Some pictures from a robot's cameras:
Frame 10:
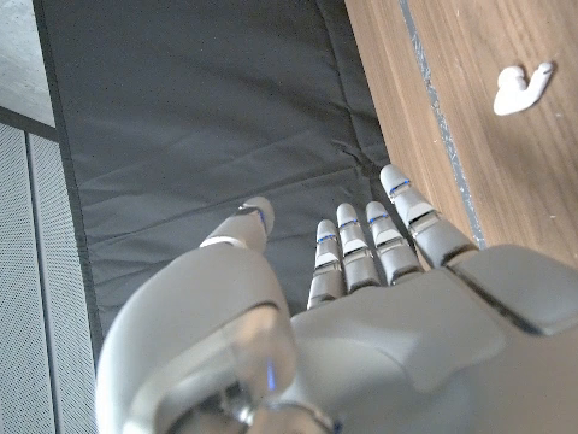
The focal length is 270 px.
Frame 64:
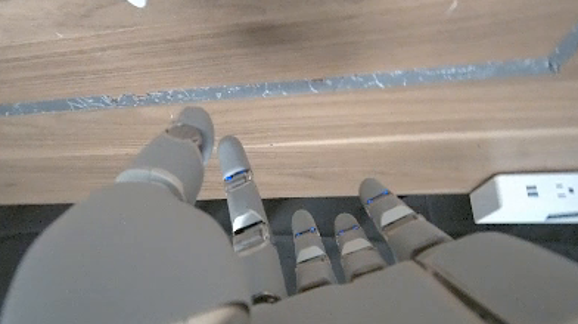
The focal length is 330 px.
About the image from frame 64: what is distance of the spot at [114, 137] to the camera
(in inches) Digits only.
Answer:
14.2
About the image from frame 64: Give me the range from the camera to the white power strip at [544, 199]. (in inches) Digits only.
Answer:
17.8
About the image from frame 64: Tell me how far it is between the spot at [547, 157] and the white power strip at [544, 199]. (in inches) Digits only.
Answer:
1.9
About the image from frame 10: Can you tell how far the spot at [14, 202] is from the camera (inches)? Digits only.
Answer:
49.2
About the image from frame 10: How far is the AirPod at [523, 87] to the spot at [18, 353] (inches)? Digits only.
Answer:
67.4
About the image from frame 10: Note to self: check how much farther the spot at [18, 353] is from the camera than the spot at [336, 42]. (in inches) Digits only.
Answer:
24.0
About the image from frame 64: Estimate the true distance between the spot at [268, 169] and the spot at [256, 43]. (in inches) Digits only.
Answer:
8.3
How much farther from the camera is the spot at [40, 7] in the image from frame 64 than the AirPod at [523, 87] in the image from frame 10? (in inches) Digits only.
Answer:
3.3
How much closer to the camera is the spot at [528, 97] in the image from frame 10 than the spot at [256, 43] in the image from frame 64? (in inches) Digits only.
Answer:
4.9
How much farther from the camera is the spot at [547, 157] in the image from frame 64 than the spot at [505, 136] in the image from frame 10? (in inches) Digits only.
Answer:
11.1
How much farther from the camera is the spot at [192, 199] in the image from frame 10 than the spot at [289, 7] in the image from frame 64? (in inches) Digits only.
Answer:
16.9
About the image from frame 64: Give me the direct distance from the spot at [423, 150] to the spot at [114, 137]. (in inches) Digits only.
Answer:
14.2
